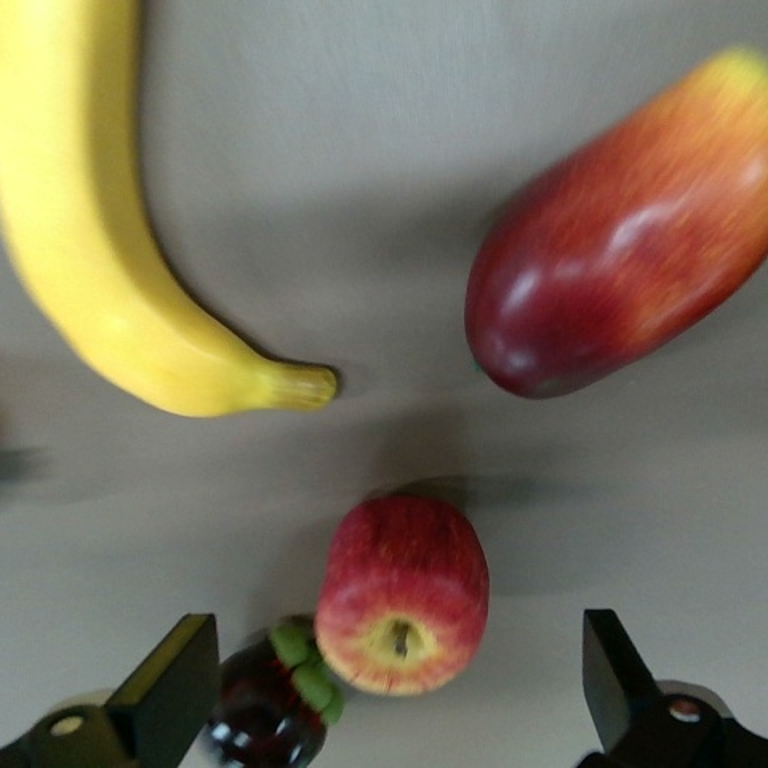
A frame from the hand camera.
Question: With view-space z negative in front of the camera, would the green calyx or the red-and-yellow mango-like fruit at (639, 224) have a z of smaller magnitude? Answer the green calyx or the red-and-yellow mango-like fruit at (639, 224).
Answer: the red-and-yellow mango-like fruit

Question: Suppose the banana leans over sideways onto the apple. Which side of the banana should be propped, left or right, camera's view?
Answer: right

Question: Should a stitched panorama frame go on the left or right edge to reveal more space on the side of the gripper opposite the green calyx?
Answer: right

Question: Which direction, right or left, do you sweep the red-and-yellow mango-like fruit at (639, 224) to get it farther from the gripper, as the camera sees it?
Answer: right

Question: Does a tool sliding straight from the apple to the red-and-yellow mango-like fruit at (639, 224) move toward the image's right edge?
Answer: yes

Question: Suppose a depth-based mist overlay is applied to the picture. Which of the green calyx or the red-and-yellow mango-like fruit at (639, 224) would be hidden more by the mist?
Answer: the green calyx

